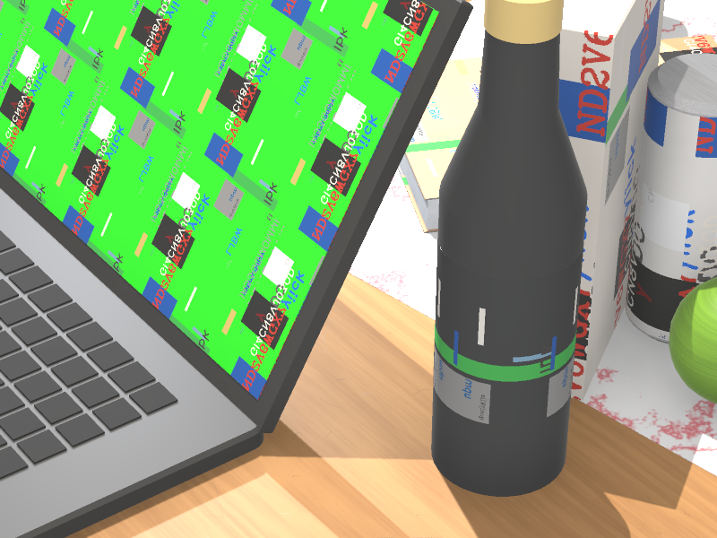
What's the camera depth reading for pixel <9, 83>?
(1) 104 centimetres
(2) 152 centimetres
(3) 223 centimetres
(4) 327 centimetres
1
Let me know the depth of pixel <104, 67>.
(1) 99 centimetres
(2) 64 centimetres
1
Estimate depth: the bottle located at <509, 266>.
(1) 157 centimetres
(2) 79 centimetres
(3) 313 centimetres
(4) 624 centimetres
2
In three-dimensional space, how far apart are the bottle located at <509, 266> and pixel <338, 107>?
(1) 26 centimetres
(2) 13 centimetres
2
